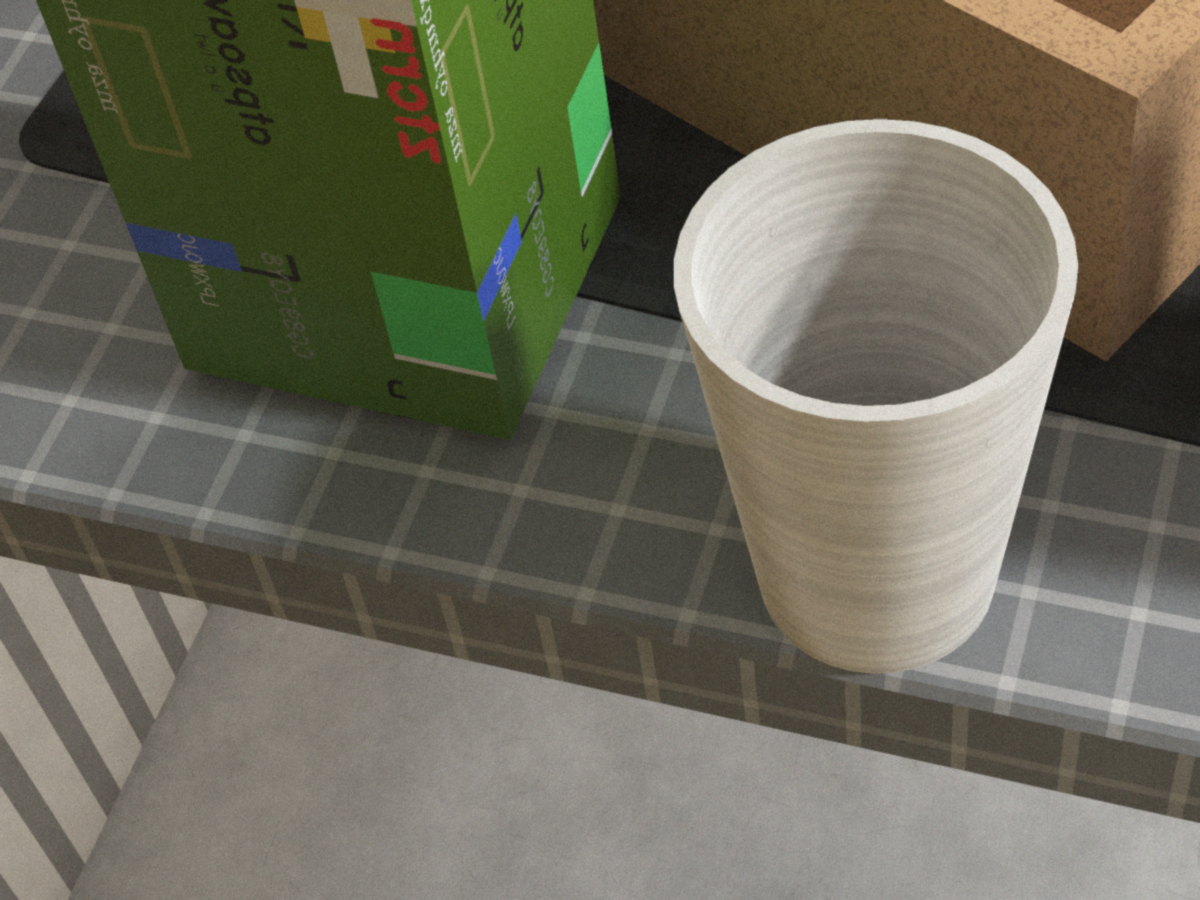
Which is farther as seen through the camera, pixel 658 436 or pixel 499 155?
pixel 658 436

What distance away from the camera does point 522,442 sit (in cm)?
46.4

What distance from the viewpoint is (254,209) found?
1.403 ft

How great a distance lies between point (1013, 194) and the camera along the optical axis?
1.225 feet

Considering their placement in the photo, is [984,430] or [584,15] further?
[584,15]

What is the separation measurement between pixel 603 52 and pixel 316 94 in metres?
0.139

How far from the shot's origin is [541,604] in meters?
0.440

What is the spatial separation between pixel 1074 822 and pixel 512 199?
0.929 meters

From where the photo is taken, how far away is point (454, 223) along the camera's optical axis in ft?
1.345

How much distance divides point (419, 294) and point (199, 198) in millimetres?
46

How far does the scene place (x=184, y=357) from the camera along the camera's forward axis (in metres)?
0.479

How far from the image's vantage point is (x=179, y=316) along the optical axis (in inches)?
18.38

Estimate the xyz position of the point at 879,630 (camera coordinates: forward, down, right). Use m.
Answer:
(0.406, 0.033, 0.051)

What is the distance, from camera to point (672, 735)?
133.8 cm

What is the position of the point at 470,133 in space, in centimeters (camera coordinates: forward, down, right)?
(40.4, -5.7, -2.4)

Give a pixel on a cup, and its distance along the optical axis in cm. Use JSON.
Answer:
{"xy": [876, 319], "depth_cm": 41.3}

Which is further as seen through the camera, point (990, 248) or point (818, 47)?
point (818, 47)

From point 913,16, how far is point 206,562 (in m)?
0.182
